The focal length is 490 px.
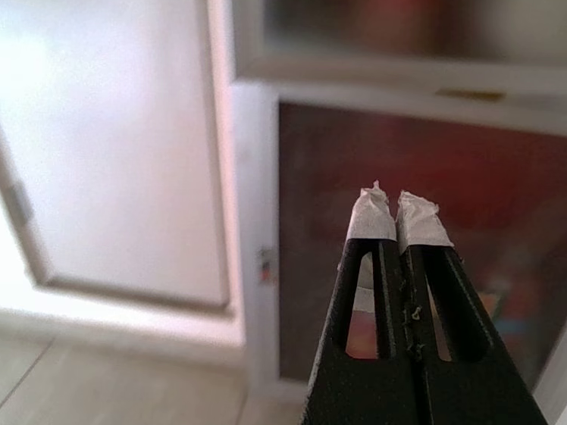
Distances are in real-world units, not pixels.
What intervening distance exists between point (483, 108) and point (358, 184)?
9.07 inches

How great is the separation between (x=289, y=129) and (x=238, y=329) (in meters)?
0.72

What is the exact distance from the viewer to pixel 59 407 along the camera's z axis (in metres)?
1.33

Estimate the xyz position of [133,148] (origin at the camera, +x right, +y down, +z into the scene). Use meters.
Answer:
(-0.319, -0.138, 1.131)

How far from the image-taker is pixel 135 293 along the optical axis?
139.5cm

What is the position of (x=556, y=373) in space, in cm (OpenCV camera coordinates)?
(53.8, 32.0, 89.7)

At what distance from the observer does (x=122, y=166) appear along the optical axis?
1165 mm

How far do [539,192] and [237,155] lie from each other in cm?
47.9

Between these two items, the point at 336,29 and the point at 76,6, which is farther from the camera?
the point at 76,6

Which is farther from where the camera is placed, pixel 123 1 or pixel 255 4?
pixel 123 1

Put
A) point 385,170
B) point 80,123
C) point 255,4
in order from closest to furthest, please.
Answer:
point 255,4 → point 385,170 → point 80,123

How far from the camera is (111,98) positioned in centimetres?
107.7

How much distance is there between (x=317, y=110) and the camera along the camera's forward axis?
0.74 metres

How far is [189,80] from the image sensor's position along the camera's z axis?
1.01 metres

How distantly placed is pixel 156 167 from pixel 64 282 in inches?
20.52

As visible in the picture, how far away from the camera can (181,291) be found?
1352 millimetres

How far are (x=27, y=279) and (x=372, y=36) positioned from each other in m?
1.17

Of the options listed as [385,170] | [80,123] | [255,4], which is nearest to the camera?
[255,4]

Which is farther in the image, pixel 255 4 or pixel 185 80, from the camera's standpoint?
pixel 185 80

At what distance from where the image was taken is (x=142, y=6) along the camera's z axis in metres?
0.95

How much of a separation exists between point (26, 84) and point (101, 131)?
0.17m

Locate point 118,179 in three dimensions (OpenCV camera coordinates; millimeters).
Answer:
(-370, -76, 1191)

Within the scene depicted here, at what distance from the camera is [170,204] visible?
3.918 ft
